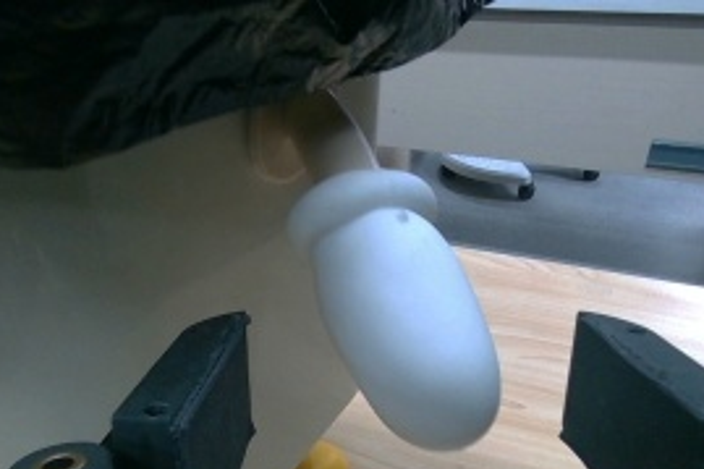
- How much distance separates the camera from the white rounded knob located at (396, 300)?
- 9 centimetres
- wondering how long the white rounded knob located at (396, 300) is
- 5 centimetres
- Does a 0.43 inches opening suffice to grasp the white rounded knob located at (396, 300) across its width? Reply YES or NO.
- NO
